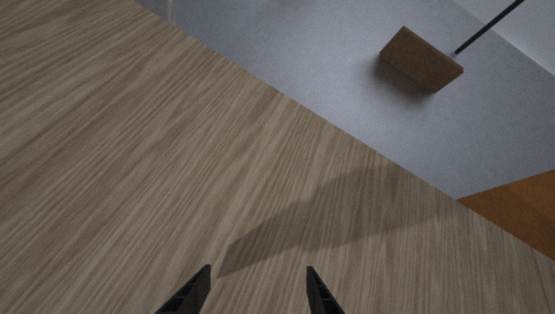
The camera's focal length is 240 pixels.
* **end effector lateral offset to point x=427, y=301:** 15.2 centimetres right
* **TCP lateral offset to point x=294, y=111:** 3.1 centimetres right
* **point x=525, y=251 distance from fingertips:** 36.8 centimetres
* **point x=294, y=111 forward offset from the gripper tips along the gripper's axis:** 11.5 centimetres
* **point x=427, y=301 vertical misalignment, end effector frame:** 5.7 centimetres down
